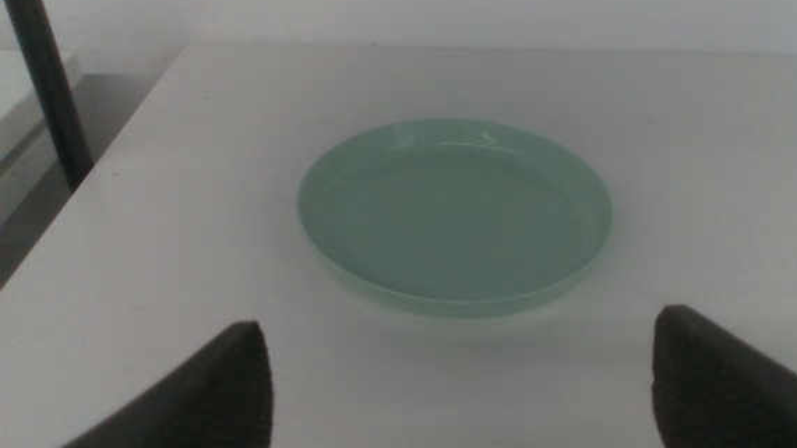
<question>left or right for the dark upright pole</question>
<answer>left</answer>
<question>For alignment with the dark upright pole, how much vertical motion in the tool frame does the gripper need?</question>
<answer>up 0.7 cm</answer>
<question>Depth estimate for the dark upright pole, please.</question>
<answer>about 36.3 cm</answer>
